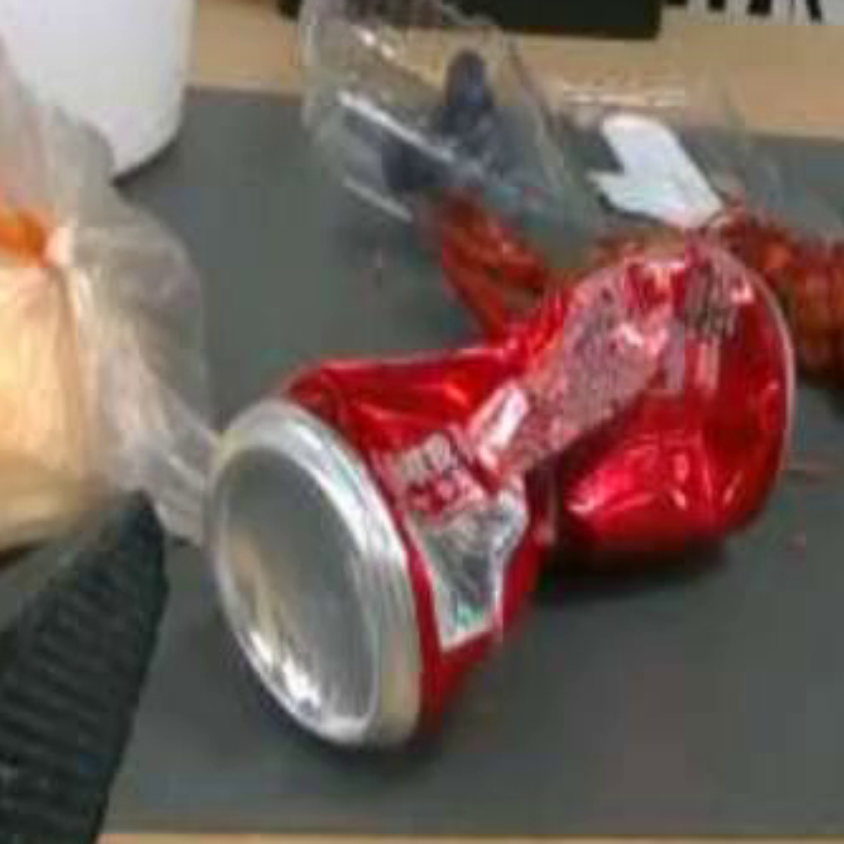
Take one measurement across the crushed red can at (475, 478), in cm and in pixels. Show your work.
True size ≈ 13.3 cm
Opposite edges: (233, 633), (768, 293)
Size in pixels = √((768 - 233)² + (633 - 293)²) = 634 px
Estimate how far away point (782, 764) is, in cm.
25.3
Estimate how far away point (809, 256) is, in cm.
39.7
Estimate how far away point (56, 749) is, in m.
0.097
